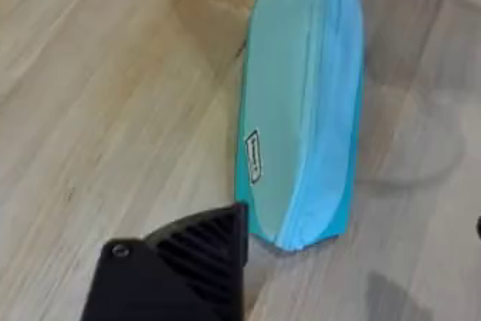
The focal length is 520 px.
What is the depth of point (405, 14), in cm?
44.1
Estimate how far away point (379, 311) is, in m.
0.34
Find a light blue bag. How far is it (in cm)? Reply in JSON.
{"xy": [305, 33], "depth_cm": 30.7}
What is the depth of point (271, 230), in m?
0.32
